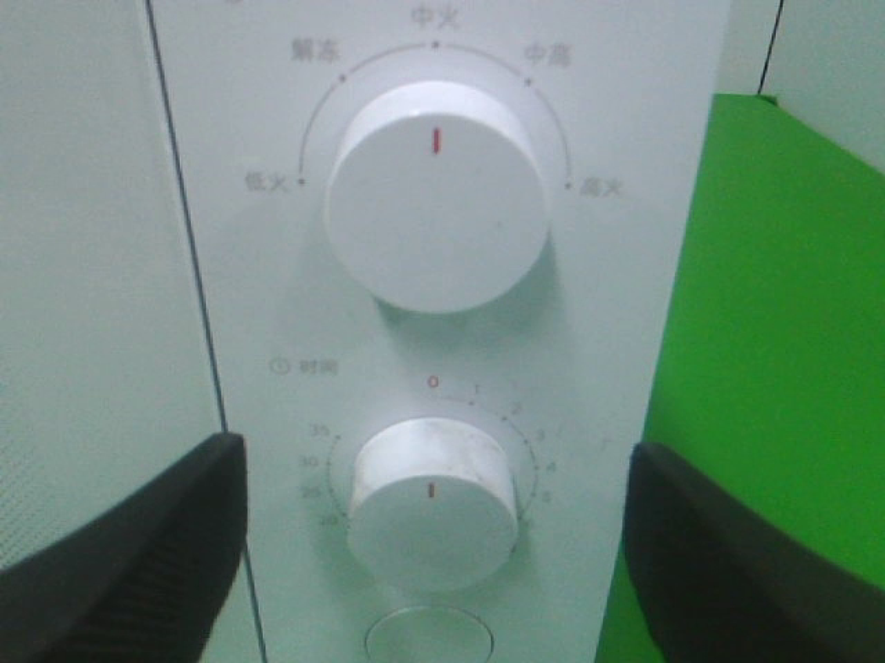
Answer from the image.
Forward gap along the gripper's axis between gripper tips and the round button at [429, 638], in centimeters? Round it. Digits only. 4
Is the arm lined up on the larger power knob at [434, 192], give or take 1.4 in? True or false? false
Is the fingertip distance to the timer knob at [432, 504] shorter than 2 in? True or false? true
